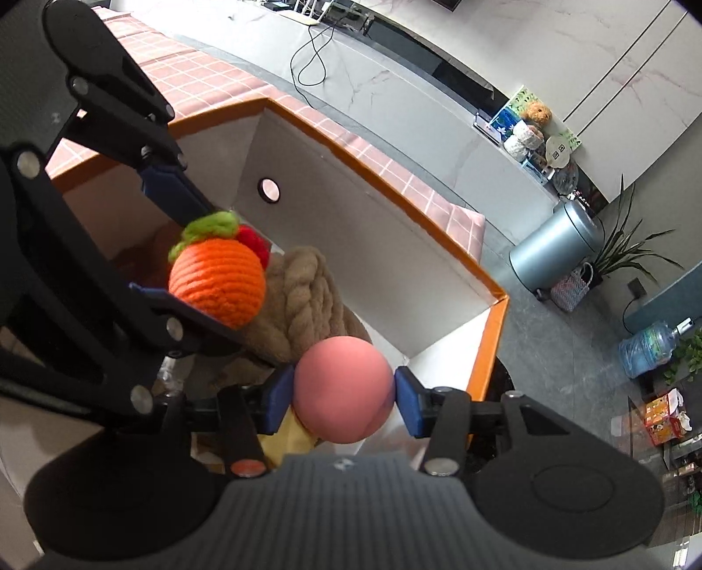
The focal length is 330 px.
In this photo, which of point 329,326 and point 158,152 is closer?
point 158,152

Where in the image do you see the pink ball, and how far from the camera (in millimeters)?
(342,390), 123 millimeters

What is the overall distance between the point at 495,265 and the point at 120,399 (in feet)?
4.522

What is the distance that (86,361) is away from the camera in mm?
65

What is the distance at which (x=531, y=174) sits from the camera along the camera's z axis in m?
1.225

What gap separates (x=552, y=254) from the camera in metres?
1.162

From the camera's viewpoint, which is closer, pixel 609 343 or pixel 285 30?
pixel 285 30

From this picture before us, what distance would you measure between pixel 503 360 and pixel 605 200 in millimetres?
1115

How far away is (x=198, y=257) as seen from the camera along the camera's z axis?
0.136 meters

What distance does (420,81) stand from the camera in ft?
4.031

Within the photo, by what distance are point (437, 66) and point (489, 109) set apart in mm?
324

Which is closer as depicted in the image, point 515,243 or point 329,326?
point 329,326

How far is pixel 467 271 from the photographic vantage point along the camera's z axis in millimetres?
203

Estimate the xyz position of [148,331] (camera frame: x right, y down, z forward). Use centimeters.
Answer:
(-6.3, 1.1, 9.0)

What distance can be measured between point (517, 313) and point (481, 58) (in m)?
1.161

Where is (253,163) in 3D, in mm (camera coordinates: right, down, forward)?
(-73, -104, 235)

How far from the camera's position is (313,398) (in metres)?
0.124

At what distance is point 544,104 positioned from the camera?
3.688ft
